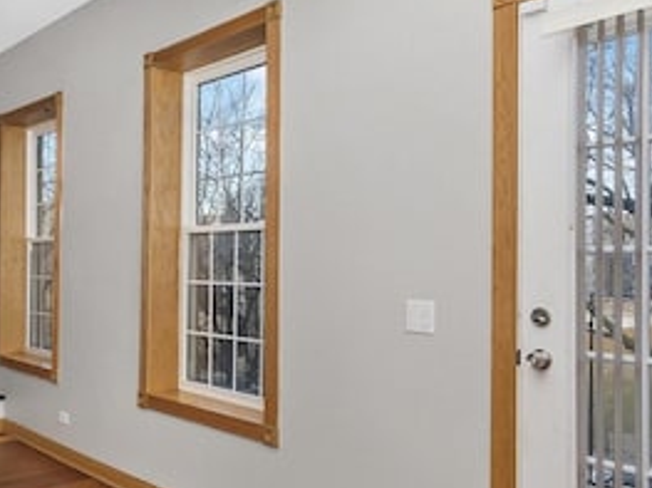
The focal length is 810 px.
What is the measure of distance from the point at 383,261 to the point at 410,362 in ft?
1.19

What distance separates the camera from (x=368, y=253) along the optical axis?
117 inches

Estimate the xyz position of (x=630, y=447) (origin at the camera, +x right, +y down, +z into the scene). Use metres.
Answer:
(0.78, 0.53, 2.30)

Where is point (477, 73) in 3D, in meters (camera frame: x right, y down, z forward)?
(0.46, -0.54, 2.63)

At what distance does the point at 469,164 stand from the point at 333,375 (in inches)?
37.9

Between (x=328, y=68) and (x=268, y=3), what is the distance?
0.50 metres

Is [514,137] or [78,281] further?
[78,281]

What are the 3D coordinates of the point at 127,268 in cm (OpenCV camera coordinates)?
(-107, 13, 423)

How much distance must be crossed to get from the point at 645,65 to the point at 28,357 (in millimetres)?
4420

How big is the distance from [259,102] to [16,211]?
2649mm

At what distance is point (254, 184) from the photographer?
12.5 ft

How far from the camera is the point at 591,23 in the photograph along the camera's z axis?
2342 millimetres

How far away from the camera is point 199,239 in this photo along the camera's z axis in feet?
13.6

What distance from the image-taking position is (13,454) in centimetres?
492

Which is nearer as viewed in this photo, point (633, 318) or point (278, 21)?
point (633, 318)

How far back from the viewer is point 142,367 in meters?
4.06

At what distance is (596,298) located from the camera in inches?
93.4

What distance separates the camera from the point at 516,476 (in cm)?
253

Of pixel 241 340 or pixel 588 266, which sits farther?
pixel 241 340

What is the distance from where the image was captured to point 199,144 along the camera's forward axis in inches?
164

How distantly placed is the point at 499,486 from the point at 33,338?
4066 mm

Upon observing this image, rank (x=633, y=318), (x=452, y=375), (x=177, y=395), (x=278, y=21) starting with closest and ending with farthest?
(x=633, y=318) → (x=452, y=375) → (x=278, y=21) → (x=177, y=395)

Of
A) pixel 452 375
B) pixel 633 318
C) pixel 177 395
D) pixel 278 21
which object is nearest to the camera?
pixel 633 318
